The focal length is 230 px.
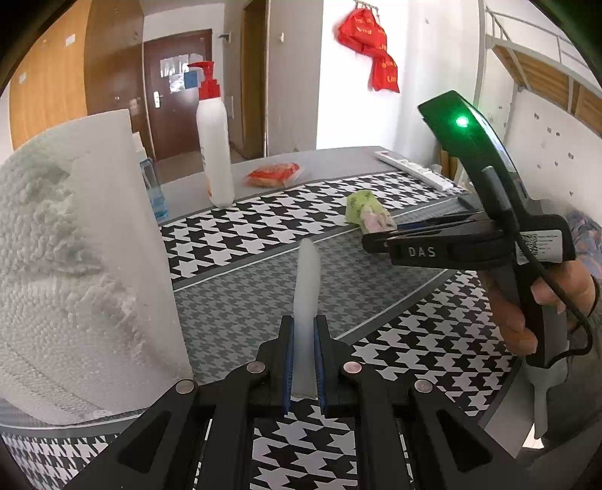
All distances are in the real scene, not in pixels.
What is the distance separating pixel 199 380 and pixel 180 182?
1.181 feet

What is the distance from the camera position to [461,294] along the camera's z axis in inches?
7.64

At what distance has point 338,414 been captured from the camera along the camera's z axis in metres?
0.066

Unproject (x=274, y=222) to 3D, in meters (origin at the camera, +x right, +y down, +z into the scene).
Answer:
(-0.034, -0.047, 0.270)

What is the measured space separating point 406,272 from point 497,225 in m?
0.130

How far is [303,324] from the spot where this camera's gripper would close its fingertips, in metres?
0.014

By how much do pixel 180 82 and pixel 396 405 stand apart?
3.786 meters

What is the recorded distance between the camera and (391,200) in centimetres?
32.5

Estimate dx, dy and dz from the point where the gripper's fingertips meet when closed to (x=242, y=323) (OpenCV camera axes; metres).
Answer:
(-0.046, 0.013, 0.041)

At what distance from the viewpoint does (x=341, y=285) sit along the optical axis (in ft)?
0.665

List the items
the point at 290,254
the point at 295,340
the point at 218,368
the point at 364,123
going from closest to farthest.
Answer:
1. the point at 295,340
2. the point at 218,368
3. the point at 290,254
4. the point at 364,123

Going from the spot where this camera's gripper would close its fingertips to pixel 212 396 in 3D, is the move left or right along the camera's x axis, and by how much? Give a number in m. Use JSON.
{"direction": "left", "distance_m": 0.031}

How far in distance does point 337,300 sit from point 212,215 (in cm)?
19.5

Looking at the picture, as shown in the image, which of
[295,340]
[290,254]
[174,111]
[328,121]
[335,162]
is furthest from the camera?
[174,111]

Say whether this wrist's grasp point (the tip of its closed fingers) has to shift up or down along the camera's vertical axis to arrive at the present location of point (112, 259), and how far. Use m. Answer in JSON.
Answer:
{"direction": "up", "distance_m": 0.036}

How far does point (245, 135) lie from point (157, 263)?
2.684m

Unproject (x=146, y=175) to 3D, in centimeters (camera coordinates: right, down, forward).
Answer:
(-20.2, -11.2, 23.3)

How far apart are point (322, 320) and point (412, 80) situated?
1.929m

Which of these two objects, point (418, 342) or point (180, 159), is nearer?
point (418, 342)

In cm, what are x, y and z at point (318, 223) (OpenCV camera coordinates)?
(1.9, -4.6, 27.1)

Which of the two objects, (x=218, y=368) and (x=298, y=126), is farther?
(x=298, y=126)

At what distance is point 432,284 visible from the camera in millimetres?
204

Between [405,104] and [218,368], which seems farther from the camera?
[405,104]

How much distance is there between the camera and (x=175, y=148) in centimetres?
281.3

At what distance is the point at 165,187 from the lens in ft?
1.158

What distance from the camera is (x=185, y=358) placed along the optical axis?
0.435ft

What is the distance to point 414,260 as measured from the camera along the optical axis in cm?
13.0
